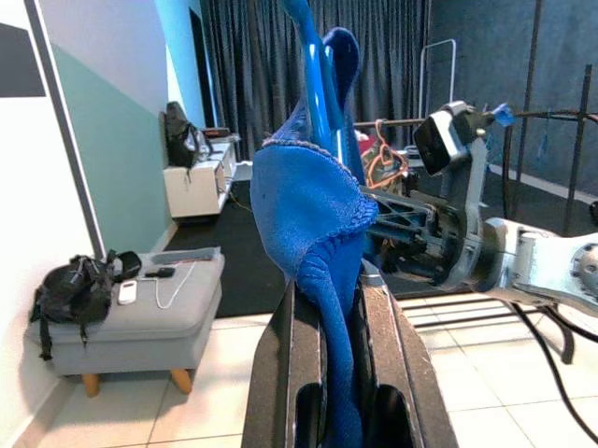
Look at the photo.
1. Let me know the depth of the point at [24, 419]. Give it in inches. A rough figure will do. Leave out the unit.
40
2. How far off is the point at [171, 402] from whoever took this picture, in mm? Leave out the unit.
1154
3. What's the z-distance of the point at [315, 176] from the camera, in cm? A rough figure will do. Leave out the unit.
9
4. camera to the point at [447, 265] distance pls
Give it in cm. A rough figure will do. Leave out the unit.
26
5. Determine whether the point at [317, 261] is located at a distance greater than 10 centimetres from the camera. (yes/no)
No.
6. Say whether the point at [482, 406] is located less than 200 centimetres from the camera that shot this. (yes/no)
Yes.
